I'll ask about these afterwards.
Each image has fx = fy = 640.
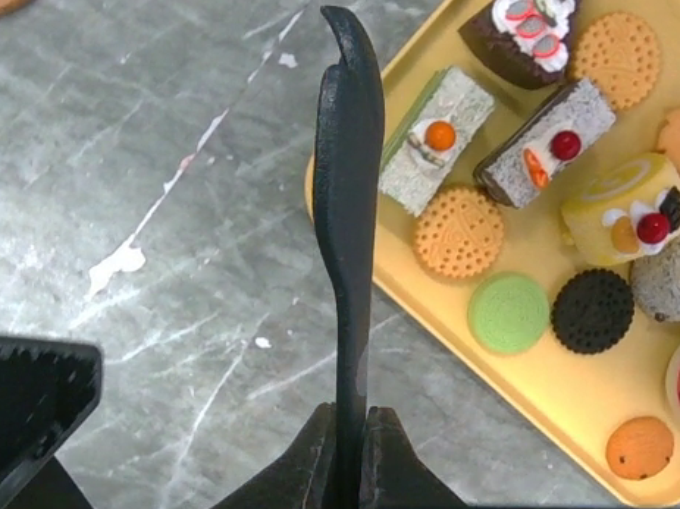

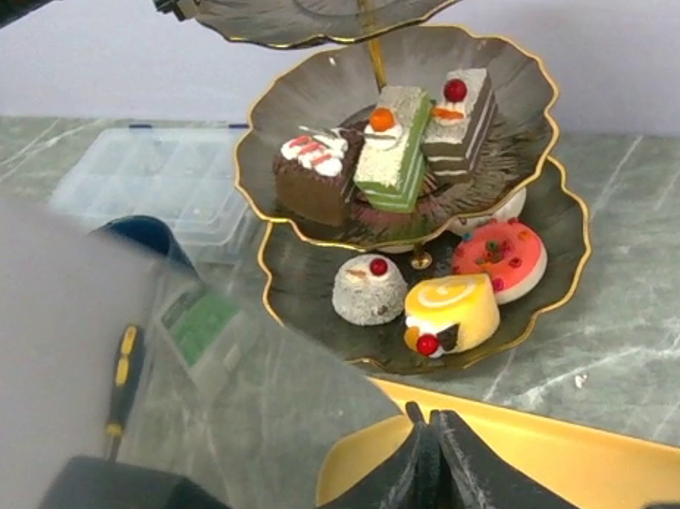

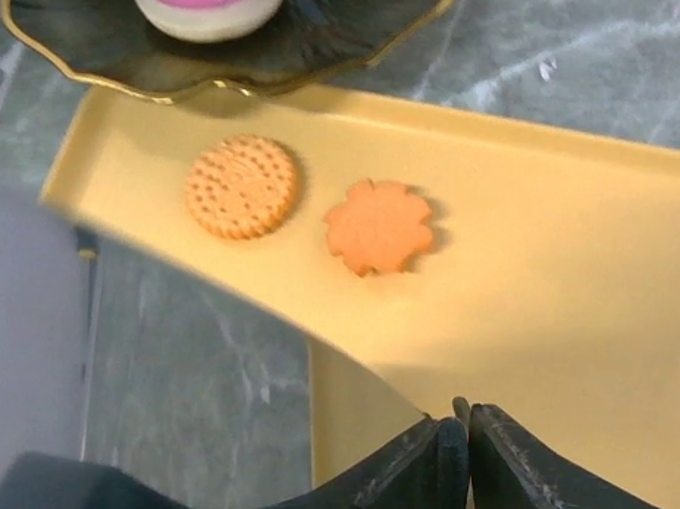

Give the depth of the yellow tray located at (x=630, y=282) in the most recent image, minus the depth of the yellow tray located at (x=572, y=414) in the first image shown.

-11.7 cm

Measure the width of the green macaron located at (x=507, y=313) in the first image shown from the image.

about 4.6 cm

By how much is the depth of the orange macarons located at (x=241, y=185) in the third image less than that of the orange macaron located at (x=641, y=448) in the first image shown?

11.6 cm

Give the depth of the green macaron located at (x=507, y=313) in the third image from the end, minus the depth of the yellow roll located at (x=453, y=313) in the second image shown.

-6.5 cm

